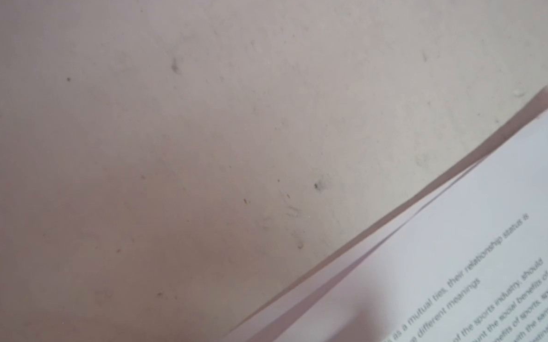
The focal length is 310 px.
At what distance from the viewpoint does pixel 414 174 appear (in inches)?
4.24

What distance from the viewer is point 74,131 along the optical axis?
0.092m

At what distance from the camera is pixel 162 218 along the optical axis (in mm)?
95

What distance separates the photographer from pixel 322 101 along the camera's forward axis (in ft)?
0.340

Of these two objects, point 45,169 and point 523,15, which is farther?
point 523,15

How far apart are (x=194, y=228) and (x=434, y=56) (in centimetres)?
9.9

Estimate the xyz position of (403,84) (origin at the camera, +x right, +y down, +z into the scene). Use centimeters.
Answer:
(4.5, -2.8, 10.8)

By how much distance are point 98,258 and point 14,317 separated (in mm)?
26

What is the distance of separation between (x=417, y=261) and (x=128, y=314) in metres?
0.098

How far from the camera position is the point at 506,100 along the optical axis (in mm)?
115

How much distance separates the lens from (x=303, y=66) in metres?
0.103

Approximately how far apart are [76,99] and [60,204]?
0.091 ft

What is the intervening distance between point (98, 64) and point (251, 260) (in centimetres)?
6.9

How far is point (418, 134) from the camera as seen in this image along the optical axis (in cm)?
10.9

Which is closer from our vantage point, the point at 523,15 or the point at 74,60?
the point at 74,60

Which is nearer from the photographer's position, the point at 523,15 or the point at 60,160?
the point at 60,160

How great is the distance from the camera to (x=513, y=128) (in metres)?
0.115

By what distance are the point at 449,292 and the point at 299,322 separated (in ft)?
0.191

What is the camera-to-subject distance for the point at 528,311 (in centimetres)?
11.3

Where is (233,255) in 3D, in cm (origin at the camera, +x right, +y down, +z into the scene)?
(-1.3, 2.6, 9.8)

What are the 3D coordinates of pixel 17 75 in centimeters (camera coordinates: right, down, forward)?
(-6.8, -2.3, 9.1)
